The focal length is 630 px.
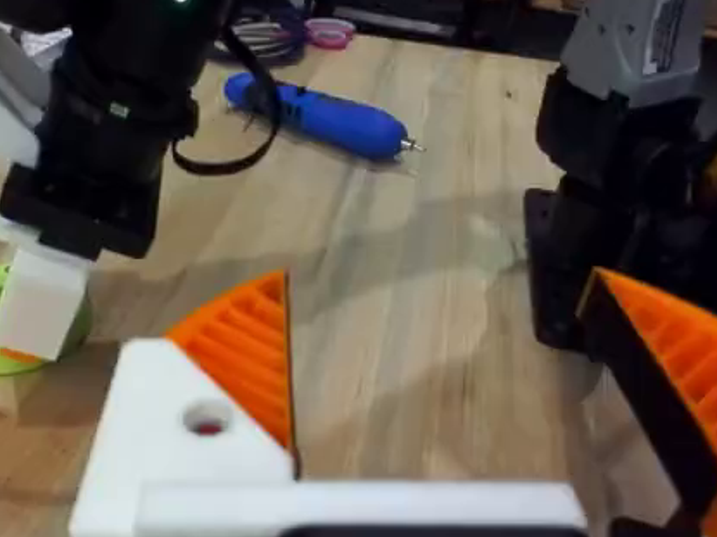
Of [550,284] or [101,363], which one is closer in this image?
[101,363]

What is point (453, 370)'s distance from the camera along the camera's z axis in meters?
0.404

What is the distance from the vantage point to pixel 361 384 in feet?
1.259

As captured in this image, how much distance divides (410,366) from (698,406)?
242 mm

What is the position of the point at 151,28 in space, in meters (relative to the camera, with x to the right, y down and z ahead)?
(-0.080, -0.093, 0.237)

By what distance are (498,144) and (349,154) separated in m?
0.164

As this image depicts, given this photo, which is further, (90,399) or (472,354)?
(472,354)

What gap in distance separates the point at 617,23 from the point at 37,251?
0.327 m

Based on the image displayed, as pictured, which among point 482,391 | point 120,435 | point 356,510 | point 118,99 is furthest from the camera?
point 482,391

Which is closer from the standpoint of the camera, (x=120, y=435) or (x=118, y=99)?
(x=120, y=435)

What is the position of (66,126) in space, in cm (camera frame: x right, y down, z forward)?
(-12.4, -6.0, 25.6)

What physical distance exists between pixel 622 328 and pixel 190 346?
0.387 ft

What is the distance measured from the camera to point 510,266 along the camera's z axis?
502 millimetres

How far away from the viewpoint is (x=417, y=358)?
1.339 feet

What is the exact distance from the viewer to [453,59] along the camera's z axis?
870 millimetres

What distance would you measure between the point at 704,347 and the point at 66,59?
25.0cm

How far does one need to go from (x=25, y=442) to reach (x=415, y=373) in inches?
8.93

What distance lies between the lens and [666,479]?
1.187ft

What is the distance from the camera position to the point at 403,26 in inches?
61.42

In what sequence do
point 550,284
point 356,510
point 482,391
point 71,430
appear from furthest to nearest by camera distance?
1. point 550,284
2. point 482,391
3. point 71,430
4. point 356,510

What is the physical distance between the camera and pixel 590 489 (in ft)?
1.143

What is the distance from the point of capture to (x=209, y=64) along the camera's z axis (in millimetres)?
761

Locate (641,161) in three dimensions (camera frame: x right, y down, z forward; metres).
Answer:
(0.163, -0.062, 0.384)
